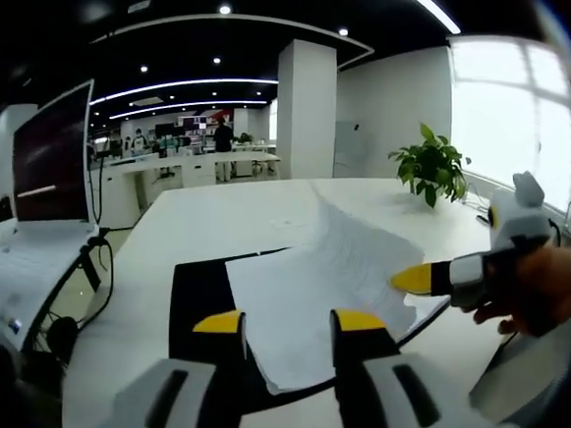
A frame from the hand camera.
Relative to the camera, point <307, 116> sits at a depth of 2.71 meters.
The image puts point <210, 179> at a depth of 2.23 meters.
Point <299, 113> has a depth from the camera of 2.65 meters.
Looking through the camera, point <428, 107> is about 1.96 meters away.
